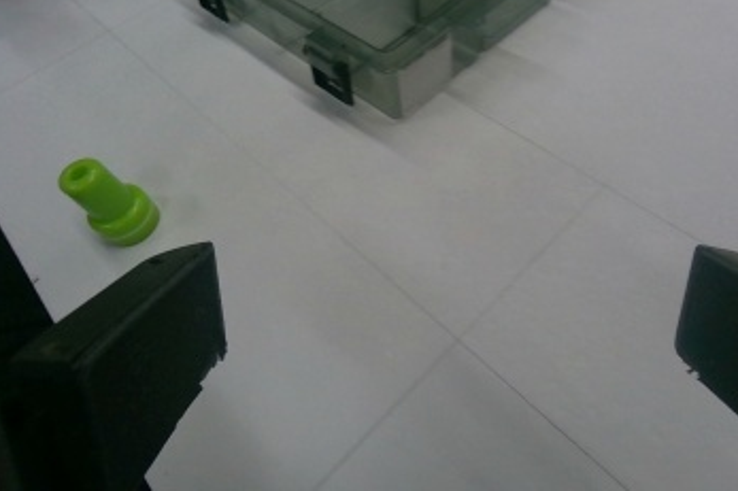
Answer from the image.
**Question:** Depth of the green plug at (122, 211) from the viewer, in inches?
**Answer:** 8 in.

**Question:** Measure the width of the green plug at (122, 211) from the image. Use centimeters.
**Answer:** 2 cm.

